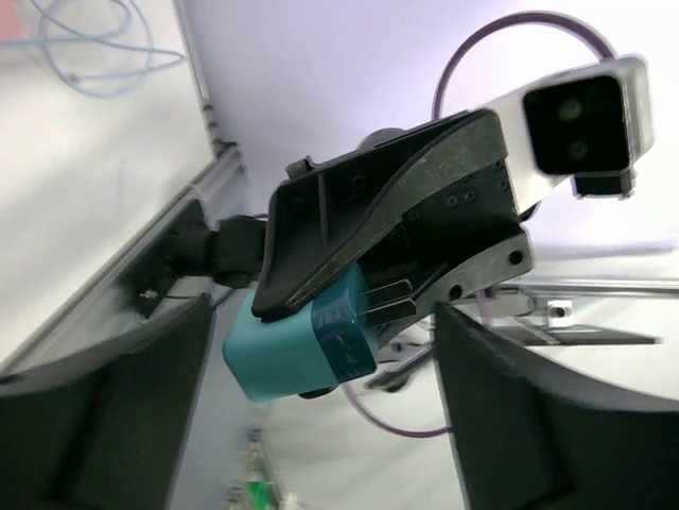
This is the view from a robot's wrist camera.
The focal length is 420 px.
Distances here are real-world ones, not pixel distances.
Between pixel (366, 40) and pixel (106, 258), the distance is 48.4cm.
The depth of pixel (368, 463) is 149.2cm.
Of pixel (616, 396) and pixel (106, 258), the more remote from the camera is pixel (106, 258).
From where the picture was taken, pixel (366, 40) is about 63.6cm away.
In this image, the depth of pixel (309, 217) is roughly 17.6cm.
